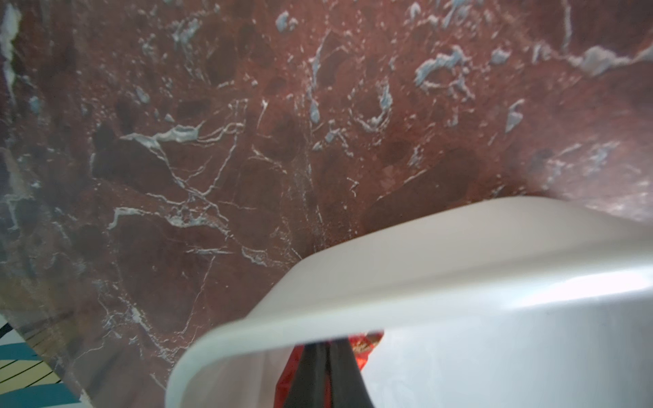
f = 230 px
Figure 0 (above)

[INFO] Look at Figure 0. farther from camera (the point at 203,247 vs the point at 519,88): point at 203,247
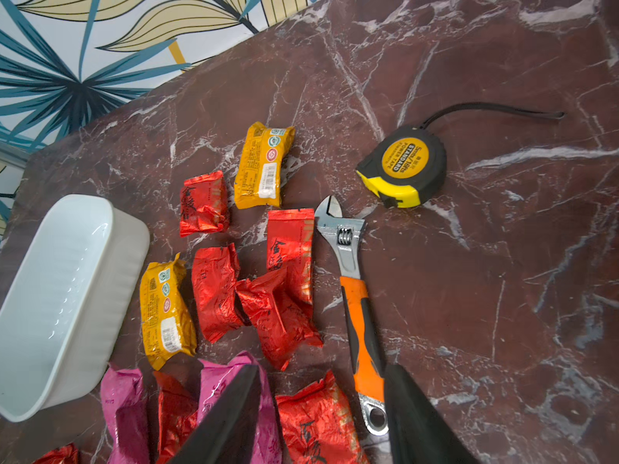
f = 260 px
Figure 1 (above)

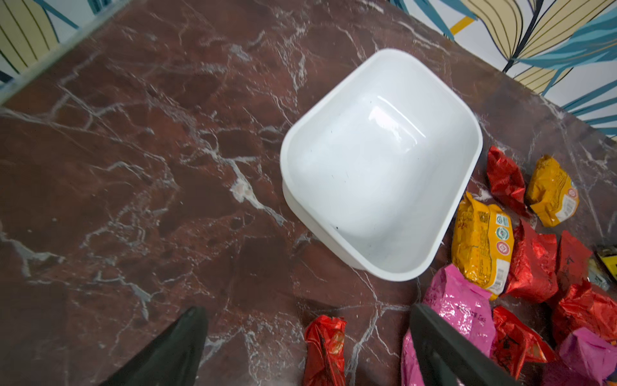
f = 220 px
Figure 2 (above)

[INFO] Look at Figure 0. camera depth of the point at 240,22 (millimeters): 97
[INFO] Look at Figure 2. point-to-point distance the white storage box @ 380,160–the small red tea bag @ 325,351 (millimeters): 211
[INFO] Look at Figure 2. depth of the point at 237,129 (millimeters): 250
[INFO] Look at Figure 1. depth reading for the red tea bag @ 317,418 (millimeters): 216
